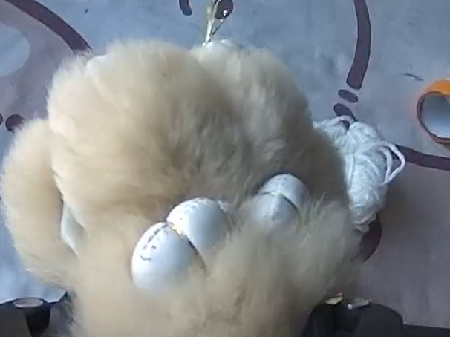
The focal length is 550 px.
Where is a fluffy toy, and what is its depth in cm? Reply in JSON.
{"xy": [178, 190], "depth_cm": 11.0}
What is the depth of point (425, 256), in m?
0.325
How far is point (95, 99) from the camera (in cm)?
11.3
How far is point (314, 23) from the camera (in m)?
0.404
